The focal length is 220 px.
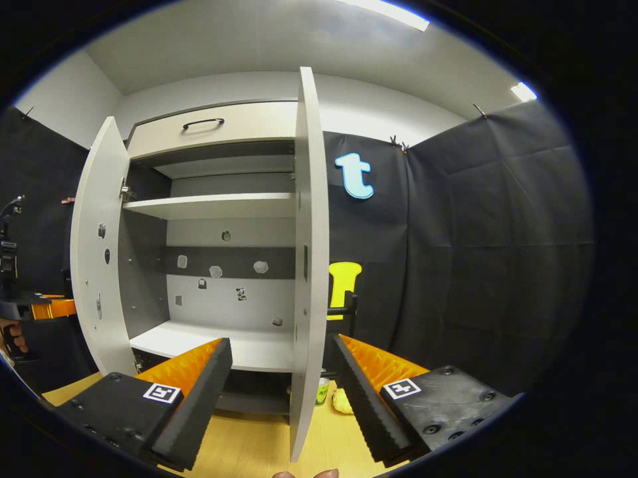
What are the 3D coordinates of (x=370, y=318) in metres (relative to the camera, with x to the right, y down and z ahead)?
(0.259, 0.423, 0.934)

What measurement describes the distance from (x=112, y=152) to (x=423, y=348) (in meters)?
1.342

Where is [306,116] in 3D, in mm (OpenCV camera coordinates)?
(-6, -143, 187)

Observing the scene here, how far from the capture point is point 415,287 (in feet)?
3.042

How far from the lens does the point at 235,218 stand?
0.673 meters

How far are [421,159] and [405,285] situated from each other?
0.729 metres

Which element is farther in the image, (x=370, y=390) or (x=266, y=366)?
(x=266, y=366)

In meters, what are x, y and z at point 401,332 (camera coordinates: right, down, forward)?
(0.438, 0.520, 0.934)

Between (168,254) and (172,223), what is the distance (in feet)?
0.425

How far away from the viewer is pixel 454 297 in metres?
0.722

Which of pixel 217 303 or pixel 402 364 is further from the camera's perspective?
pixel 217 303

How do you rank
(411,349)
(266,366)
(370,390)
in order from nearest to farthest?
(370,390), (266,366), (411,349)

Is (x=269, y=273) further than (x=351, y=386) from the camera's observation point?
Yes

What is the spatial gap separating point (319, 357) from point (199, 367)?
11.3cm

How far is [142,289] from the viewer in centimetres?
44.7

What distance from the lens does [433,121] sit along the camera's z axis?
1.233 meters

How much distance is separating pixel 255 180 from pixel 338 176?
1.409 ft

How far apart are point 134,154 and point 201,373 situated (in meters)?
0.577

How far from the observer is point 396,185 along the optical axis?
102.0 cm

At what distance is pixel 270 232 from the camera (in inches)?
27.23

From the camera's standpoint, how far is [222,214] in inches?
22.55

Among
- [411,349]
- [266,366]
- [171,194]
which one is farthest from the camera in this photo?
[411,349]

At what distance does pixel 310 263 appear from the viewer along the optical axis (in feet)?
0.603
